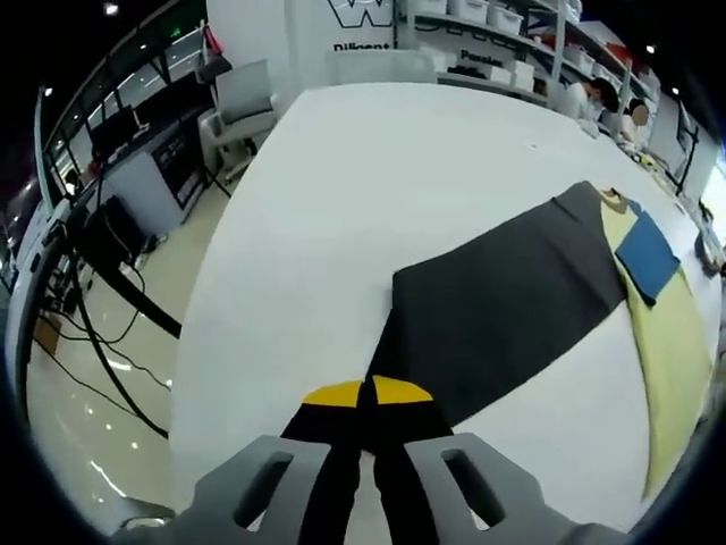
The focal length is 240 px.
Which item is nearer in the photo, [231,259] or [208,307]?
[208,307]

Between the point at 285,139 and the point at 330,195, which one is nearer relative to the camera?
the point at 330,195

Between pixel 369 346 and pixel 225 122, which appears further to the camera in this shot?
pixel 225 122

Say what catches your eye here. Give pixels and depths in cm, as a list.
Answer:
- grey sleeve [499, 307]: 14.6 cm

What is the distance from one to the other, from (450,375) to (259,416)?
0.115 m

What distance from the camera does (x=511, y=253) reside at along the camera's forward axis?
17.4cm

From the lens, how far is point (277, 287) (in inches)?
6.59

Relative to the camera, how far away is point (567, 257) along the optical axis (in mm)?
168

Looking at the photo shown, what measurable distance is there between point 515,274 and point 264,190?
0.267 m

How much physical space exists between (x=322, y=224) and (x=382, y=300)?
91mm

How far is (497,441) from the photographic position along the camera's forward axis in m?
0.097

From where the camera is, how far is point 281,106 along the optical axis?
1.377 metres

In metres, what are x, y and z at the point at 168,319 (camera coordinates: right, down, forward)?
(-0.412, 0.098, 0.362)

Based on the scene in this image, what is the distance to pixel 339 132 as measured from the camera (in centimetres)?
34.0

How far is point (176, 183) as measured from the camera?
1.259 meters

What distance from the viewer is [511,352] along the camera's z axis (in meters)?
0.127

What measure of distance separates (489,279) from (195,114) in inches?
87.72

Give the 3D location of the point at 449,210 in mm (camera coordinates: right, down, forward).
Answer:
(75, -57, 209)
